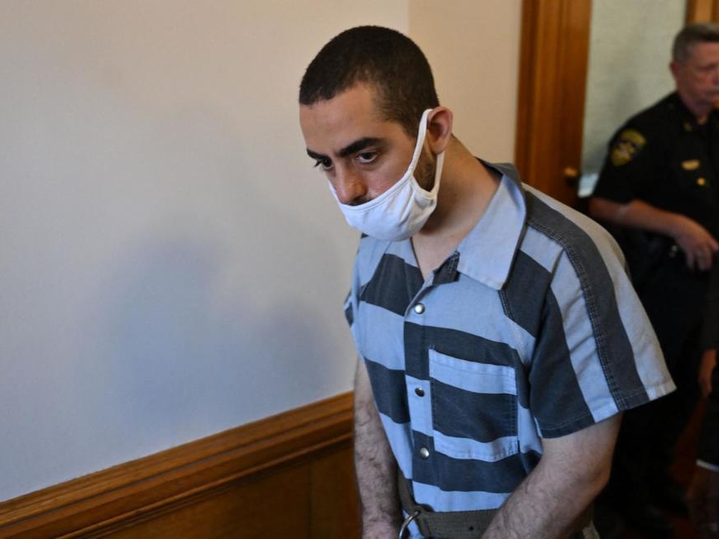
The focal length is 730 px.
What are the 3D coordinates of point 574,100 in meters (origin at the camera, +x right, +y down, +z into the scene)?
(0.73, -0.57, 2.47)

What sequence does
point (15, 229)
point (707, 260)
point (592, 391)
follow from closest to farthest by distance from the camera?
point (592, 391)
point (15, 229)
point (707, 260)

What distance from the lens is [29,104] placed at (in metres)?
1.31

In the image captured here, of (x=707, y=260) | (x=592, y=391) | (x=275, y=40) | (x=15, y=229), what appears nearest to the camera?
(x=592, y=391)

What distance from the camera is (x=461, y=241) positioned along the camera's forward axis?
1.15 meters

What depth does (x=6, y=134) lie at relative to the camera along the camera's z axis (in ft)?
4.25

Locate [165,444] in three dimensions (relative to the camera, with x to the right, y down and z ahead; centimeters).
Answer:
(-43, 39, 162)

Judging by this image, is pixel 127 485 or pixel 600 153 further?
pixel 600 153

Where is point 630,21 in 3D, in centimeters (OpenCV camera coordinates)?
(99, -90, 268)

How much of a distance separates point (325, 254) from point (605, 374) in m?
0.91

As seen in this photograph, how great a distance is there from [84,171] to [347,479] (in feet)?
3.46

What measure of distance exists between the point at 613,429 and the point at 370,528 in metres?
0.53

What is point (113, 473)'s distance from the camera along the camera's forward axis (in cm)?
152

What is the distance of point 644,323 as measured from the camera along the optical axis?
1059 millimetres

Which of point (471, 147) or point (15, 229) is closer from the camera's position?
point (15, 229)

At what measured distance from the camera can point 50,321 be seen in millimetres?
1395

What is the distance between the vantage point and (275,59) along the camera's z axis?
5.29 feet

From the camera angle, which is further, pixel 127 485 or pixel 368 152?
pixel 127 485

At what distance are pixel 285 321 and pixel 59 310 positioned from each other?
21.1 inches

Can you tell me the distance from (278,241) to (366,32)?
0.69 metres

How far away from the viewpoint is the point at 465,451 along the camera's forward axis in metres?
1.17

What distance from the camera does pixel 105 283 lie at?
1450 millimetres

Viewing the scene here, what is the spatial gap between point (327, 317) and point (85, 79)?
806 mm
